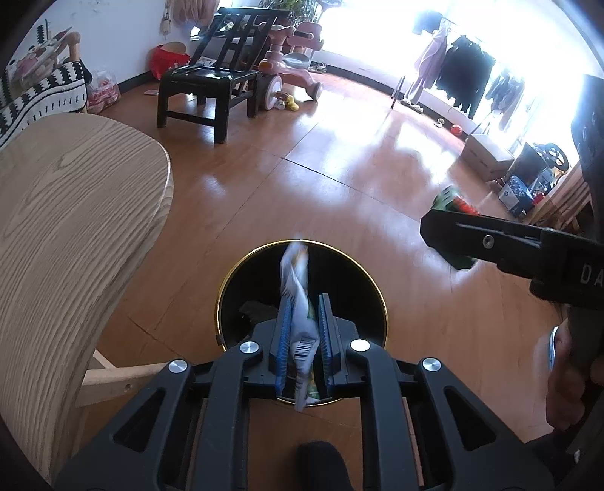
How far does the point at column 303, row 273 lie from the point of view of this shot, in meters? 0.132 m.
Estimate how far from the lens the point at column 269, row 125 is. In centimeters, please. 107.1 cm.
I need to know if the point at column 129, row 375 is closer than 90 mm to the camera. No.
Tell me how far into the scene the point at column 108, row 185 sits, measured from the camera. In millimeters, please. 118 mm.
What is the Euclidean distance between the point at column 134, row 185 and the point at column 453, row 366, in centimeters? 84.9 cm.
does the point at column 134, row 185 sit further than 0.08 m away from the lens Yes.
